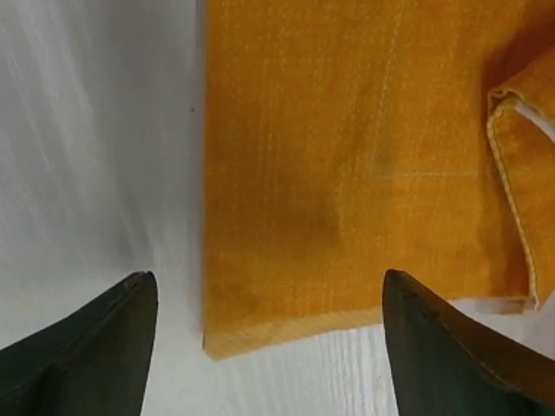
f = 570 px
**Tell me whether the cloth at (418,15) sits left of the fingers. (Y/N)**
N.

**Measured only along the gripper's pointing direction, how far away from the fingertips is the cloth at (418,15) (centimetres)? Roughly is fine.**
5 cm.

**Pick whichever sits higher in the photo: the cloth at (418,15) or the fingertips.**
The cloth at (418,15).

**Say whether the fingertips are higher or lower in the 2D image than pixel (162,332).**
Higher.

